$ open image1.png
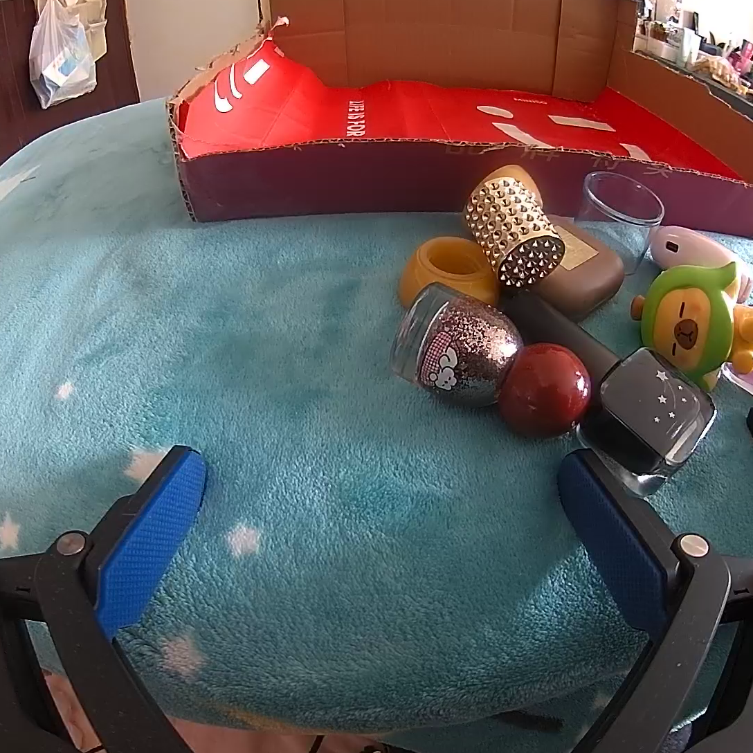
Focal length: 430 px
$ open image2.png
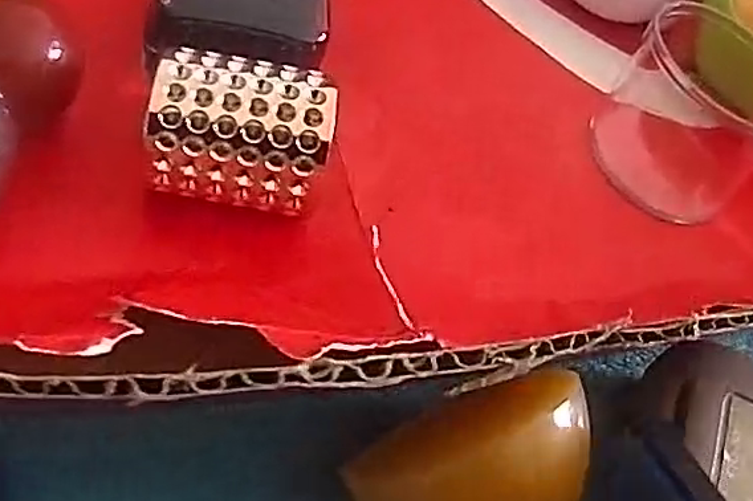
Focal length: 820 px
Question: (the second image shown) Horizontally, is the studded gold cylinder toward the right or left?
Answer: Left

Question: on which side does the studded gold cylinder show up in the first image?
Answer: Right

